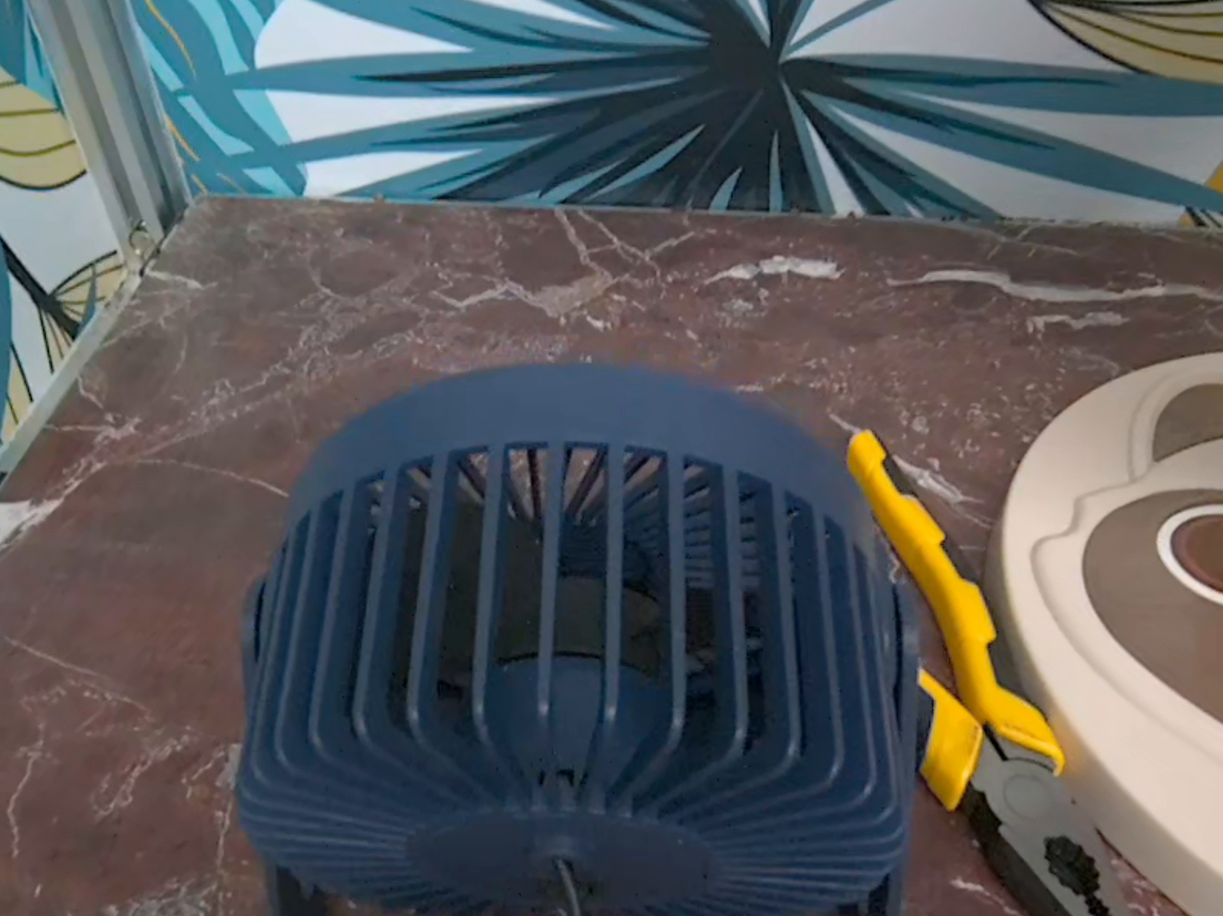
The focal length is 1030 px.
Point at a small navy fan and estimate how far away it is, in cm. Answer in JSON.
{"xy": [523, 625], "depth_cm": 16.6}
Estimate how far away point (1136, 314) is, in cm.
40.0
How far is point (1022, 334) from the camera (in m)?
0.40
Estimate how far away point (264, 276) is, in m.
0.46
